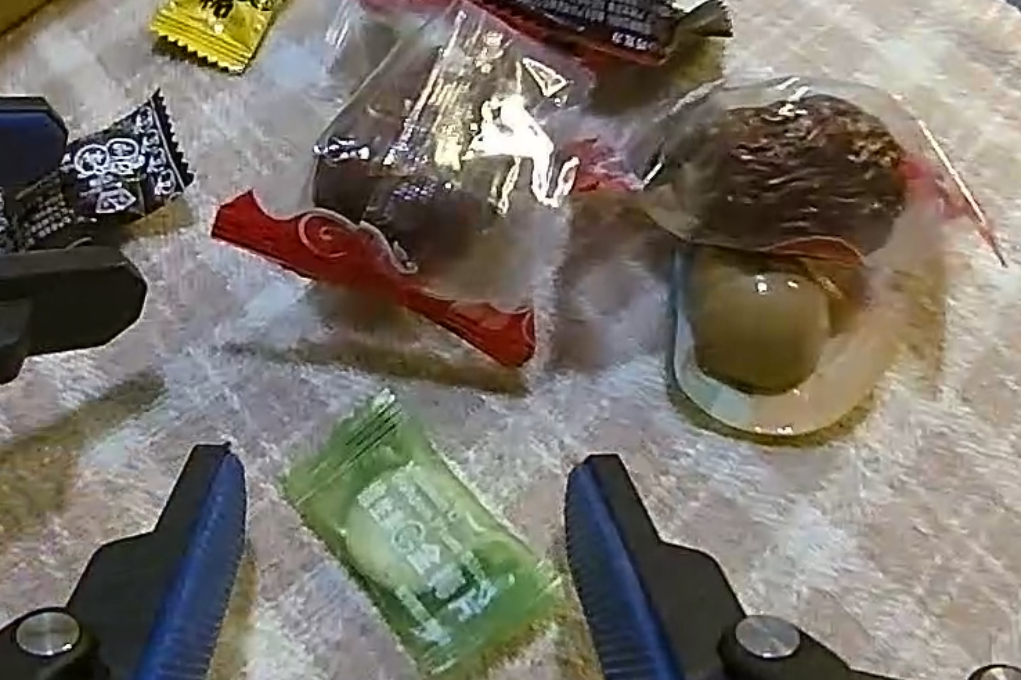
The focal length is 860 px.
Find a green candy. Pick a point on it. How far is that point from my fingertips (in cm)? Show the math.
Where the fingertips would meet: at (404, 492), depth ~ 12.9 cm
Green candy: at (440, 565), depth ~ 13.0 cm
Ahead = object depth - fingertip depth = 13.0 - 12.9 = 0.1 cm
Right of the fingertips ~ 0.6 cm
Down from the fingertips ~ 1.3 cm
Distance = sqrt(ahead**2 + right**2 + down**2) = sqrt(0.1**2 + 0.6**2 + 1.3**2) = 1.4 cm
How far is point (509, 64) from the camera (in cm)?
14.8
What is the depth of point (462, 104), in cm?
14.2
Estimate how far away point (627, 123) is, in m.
0.18
